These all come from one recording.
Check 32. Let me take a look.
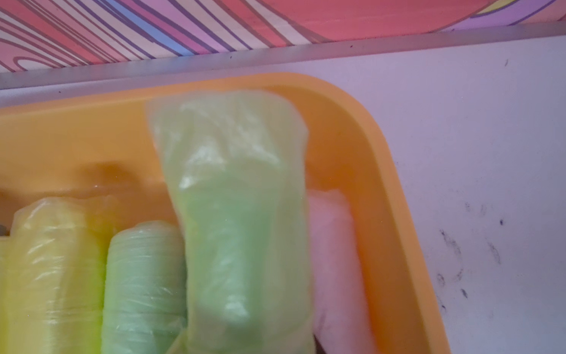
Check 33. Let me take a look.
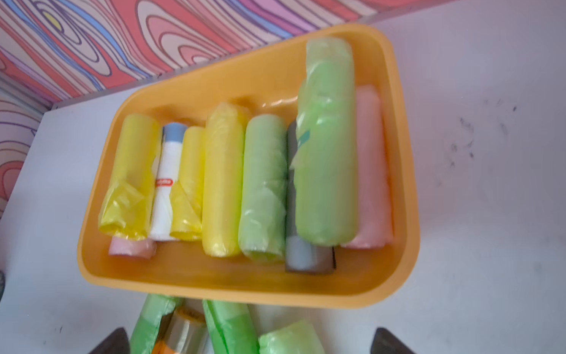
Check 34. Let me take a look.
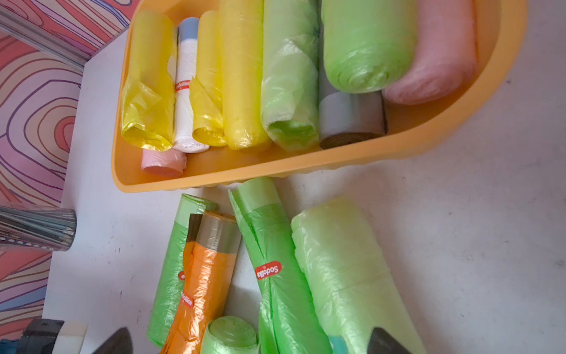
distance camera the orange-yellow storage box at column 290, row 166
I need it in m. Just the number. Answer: 0.166
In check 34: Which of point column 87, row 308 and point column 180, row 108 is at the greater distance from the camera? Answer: point column 87, row 308
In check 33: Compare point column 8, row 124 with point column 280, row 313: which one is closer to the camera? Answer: point column 280, row 313
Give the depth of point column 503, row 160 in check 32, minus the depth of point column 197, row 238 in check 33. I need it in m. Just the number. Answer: -0.090
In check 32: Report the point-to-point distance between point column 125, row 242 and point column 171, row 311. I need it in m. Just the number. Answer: 0.043
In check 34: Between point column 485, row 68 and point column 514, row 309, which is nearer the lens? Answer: point column 485, row 68
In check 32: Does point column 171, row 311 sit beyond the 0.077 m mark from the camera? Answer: yep
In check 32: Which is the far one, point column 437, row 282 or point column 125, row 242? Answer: point column 437, row 282
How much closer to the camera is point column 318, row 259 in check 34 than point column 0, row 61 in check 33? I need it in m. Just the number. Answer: 0.325
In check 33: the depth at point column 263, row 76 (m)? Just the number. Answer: 0.323
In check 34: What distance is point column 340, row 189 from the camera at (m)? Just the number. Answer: 0.222
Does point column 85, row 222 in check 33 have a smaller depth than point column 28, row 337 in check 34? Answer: nope
